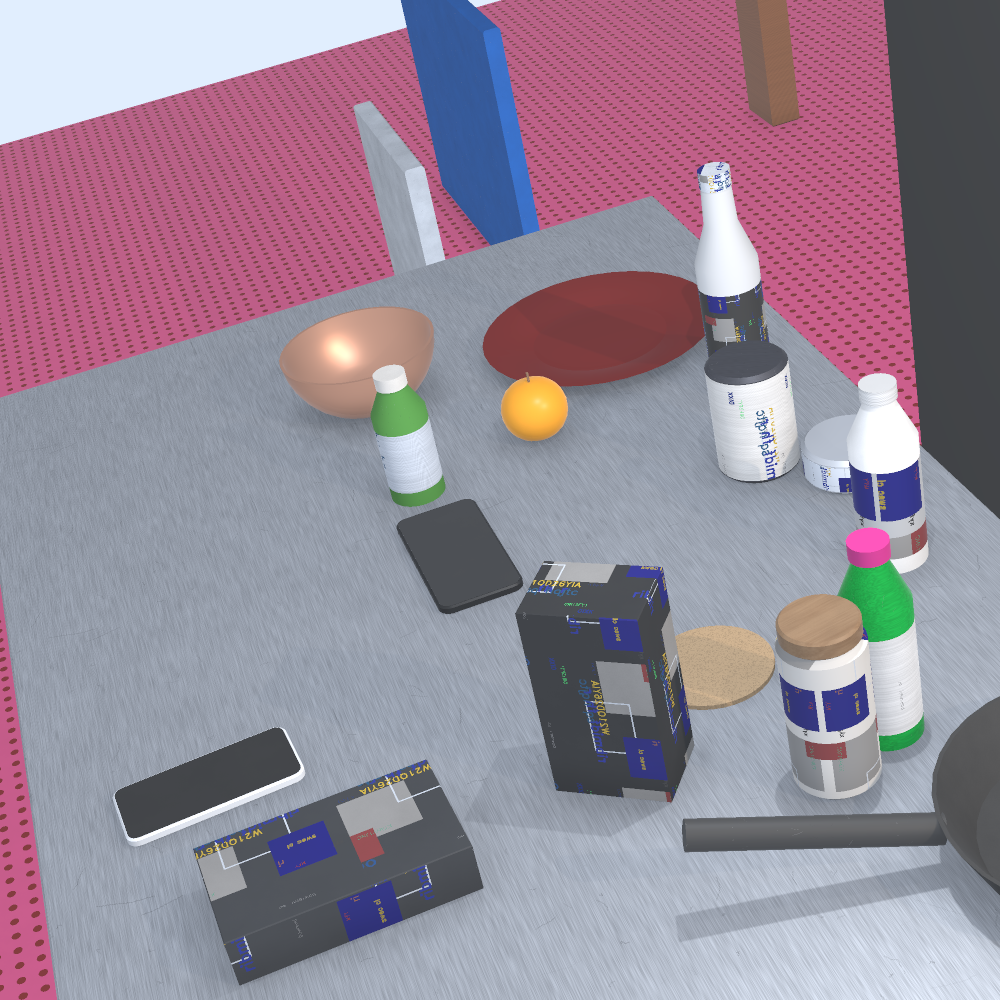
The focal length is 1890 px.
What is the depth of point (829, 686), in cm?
127.9
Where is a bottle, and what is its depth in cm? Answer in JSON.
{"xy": [405, 440], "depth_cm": 174.1}
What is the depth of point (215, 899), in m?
1.32
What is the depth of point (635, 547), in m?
1.65
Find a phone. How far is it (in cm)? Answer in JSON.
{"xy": [207, 786], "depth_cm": 147.6}
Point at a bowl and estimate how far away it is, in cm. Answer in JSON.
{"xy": [356, 357], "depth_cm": 201.0}
